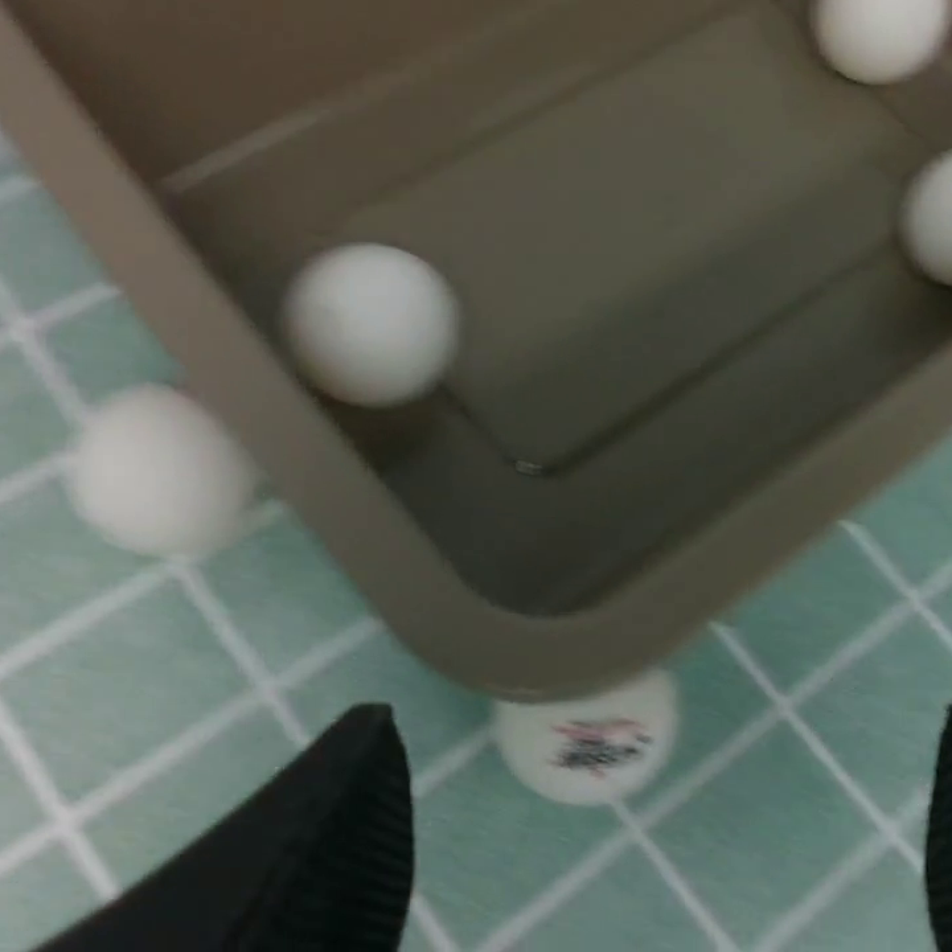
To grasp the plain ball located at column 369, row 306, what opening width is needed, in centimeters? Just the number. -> 4.4
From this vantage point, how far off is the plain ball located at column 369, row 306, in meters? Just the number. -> 0.304
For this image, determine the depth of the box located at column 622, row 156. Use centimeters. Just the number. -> 37.7
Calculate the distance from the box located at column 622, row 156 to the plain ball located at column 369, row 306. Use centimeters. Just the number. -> 11.3
